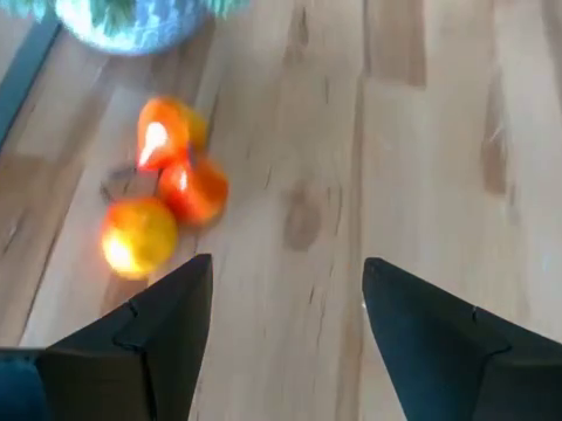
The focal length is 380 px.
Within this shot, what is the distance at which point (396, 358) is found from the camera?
0.088 meters

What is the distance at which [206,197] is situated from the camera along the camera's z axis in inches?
6.28

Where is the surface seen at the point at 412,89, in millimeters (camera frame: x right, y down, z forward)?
(77, -72, 230)

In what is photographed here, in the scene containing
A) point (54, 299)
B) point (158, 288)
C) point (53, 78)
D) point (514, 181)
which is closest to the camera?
point (158, 288)

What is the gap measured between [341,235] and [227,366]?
8.0cm

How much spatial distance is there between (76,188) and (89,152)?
0.020 metres

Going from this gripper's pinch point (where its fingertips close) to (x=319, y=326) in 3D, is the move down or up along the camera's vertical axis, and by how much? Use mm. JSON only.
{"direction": "down", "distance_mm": 32}

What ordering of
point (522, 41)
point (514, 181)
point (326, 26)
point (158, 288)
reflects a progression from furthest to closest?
point (522, 41), point (326, 26), point (514, 181), point (158, 288)

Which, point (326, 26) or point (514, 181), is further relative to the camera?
point (326, 26)

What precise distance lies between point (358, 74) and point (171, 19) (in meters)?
0.110

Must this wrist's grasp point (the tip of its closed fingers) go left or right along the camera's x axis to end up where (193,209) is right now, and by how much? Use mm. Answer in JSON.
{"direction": "left", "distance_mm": 40}

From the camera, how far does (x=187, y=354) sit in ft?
0.261

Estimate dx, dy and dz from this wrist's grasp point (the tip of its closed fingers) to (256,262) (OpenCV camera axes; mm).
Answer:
(-14, 4, 65)

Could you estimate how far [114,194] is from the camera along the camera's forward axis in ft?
0.574

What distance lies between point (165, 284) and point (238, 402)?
93mm

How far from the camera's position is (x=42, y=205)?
168 millimetres

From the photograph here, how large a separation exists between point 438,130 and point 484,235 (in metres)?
0.064

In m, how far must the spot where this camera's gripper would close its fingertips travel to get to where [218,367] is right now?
0.070

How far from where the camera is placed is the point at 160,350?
6.3 centimetres

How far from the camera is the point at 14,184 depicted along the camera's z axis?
6.64 inches

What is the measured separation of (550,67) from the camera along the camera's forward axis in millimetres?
257

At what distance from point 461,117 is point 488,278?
0.312 ft

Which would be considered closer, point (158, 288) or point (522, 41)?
point (158, 288)

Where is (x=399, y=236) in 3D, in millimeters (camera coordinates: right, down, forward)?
(58, 13, 192)

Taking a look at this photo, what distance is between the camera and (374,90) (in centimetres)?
22.5

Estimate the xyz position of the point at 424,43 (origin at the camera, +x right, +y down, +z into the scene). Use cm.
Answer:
(9.0, -10.5, 24.6)

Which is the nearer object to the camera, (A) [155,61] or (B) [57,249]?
(B) [57,249]
